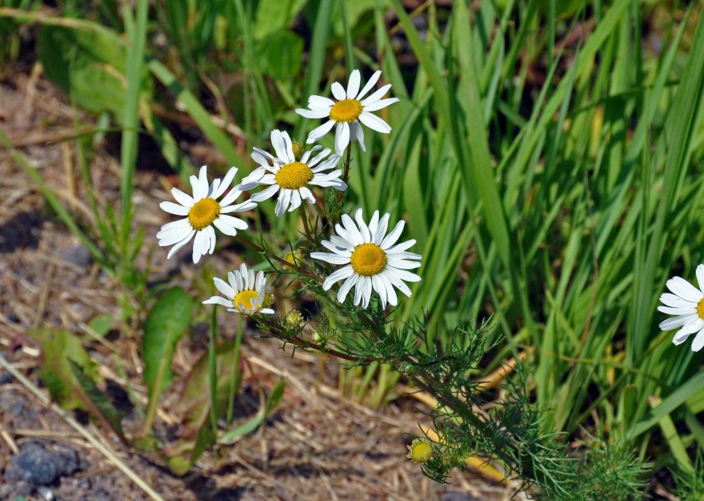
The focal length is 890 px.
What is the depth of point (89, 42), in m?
0.521
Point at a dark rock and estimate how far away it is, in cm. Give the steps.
Location: (41, 464)
Endpoints: (7, 468), (77, 461)
Apparent size = sqrt((77 - 7)**2 + (468 - 461)**2) = 70 px
Physical size ~ 3.1 cm
Distance from the camera = focal length * physical size / apparent size = 890 * 3.1 / 70 = 39.4 cm
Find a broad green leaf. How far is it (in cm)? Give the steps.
Location: (200, 408)
Endpoints: (176, 472), (227, 341)
Apparent size = sqrt((227 - 176)**2 + (472 - 341)**2) = 141 px
Physical size ~ 6.6 cm
Distance from the camera = focal length * physical size / apparent size = 890 * 6.6 / 141 = 41.7 cm
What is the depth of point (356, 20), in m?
0.508
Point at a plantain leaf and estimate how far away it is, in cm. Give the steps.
Location: (164, 337)
Endpoints: (150, 405), (176, 287)
Apparent size = sqrt((176 - 150)**2 + (405 - 287)**2) = 121 px
Physical size ~ 5.8 cm
Distance from the camera = focal length * physical size / apparent size = 890 * 5.8 / 121 = 42.7 cm
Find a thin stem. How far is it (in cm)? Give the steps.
Location: (212, 372)
Endpoints: (213, 307), (215, 436)
Apparent size = sqrt((215 - 213)**2 + (436 - 307)**2) = 129 px
Physical size ~ 5.5 cm
Distance from the camera = focal length * physical size / apparent size = 890 * 5.5 / 129 = 37.9 cm
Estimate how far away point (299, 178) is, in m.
0.299
